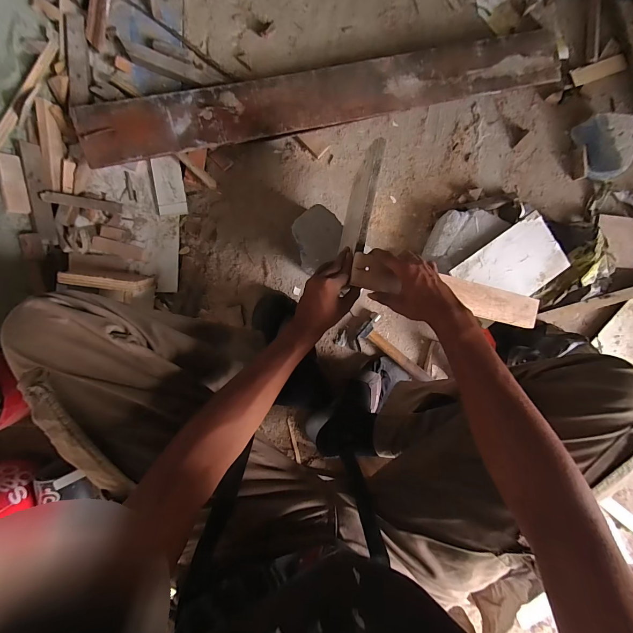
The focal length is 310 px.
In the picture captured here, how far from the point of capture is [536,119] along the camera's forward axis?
2.512 feet

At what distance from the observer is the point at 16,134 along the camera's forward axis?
0.58 meters

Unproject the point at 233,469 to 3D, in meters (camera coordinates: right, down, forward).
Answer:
(-0.103, 0.188, 0.385)

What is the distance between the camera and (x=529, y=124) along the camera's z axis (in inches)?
30.13

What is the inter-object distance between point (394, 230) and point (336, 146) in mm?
233

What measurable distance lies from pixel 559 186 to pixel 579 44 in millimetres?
351

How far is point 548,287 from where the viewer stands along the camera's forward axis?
76.0cm

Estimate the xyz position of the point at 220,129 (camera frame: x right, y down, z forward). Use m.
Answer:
(-0.193, -0.376, 0.630)

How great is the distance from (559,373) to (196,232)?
0.68 metres

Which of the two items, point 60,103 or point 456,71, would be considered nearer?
point 60,103

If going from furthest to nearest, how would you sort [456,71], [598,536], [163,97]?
[456,71]
[163,97]
[598,536]

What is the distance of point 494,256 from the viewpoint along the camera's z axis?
676mm

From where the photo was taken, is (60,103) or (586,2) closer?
(60,103)

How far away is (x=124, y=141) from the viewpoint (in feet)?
1.99

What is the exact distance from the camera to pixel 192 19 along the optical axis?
2.204 ft

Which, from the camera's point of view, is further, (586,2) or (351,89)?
(586,2)

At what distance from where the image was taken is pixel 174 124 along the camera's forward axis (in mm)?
619

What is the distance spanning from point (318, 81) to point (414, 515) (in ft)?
2.65

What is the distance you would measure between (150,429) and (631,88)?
1.27m

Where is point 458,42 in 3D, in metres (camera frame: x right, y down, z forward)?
(0.319, -0.617, 0.705)

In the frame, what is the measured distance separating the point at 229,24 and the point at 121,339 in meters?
0.73

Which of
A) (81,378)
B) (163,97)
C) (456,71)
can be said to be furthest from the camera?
(456,71)

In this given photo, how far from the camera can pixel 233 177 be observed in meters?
0.69
